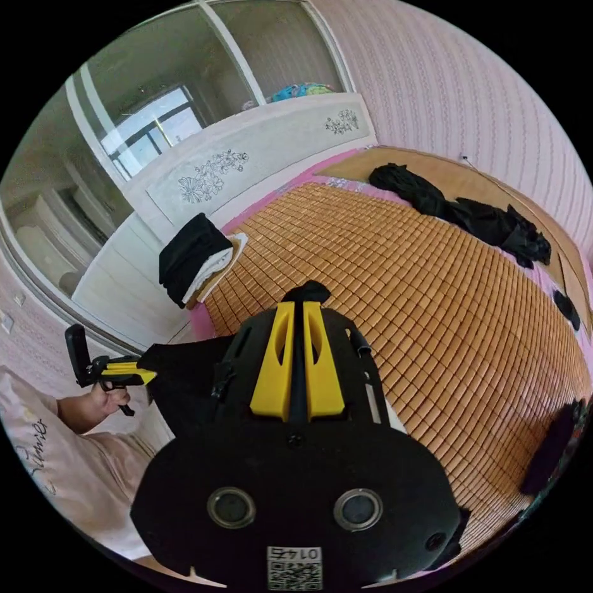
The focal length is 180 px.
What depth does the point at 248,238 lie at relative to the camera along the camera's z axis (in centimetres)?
78.6

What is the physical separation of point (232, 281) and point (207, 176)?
26.18 inches

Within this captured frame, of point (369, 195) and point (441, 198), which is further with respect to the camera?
point (369, 195)

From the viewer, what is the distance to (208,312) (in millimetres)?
597

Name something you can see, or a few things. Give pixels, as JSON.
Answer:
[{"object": "black pants", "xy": [182, 370]}]

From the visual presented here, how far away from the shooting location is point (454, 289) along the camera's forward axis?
1.204 ft

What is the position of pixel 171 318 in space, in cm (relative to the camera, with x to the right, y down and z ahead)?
(-107.8, 17.8, 130.5)

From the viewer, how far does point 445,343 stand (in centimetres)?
31.4

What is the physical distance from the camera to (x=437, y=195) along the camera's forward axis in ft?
1.799

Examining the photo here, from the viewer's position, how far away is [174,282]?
0.576m

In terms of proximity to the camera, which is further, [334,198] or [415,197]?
[334,198]

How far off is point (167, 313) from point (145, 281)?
342mm

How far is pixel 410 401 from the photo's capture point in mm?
280

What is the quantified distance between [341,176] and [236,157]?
622 mm

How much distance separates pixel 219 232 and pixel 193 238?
0.100m

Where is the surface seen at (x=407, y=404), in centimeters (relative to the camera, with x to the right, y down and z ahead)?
(22.8, 21.8, 27.9)

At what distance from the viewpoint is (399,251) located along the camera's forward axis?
1.610 feet

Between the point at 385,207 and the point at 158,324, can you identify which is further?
the point at 158,324
